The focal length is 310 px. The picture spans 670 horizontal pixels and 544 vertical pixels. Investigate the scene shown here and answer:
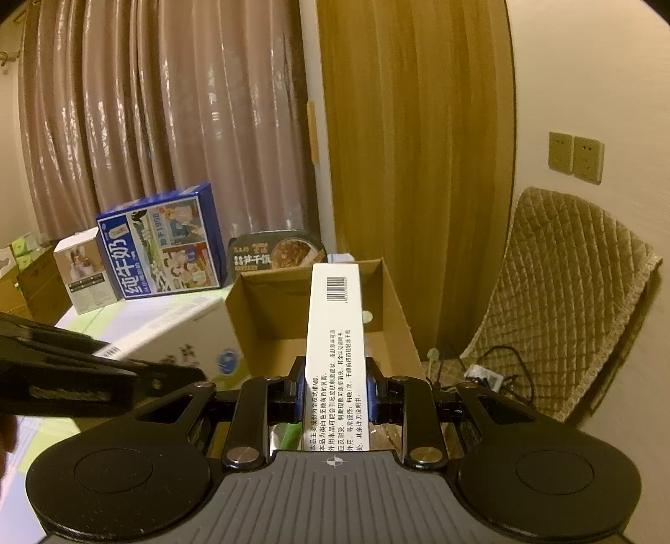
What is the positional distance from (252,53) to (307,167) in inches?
24.79

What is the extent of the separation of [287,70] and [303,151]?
40.6 cm

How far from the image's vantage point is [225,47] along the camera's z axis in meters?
1.074

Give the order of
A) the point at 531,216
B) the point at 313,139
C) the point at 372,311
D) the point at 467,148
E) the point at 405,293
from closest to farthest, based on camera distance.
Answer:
the point at 372,311 < the point at 531,216 < the point at 467,148 < the point at 405,293 < the point at 313,139

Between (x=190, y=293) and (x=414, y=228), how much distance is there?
553 millimetres

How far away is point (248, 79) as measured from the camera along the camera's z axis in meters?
1.170

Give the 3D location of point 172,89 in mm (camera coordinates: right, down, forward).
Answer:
(-761, -943, 1121)

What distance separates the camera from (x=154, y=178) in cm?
128.6

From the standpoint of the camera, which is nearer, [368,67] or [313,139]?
[368,67]

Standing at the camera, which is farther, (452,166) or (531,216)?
(452,166)

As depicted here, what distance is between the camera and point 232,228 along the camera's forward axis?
152.2 centimetres

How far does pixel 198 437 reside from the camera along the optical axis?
6.5cm

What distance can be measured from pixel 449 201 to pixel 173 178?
1.280 m

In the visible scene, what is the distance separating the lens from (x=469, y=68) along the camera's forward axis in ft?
1.830

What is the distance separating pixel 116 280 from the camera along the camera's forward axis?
0.629 meters

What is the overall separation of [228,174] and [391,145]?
0.994 metres

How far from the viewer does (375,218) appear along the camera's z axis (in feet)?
2.387

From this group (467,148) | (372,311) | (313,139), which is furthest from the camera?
(313,139)

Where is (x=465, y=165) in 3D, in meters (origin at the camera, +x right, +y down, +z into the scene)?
(0.322, -0.303, 0.681)

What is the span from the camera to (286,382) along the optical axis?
0.102 m

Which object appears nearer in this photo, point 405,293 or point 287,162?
point 405,293

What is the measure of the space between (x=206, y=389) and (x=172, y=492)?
4.5 cm

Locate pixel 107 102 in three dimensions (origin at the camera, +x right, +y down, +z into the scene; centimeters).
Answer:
(-114.1, -94.5, 106.6)
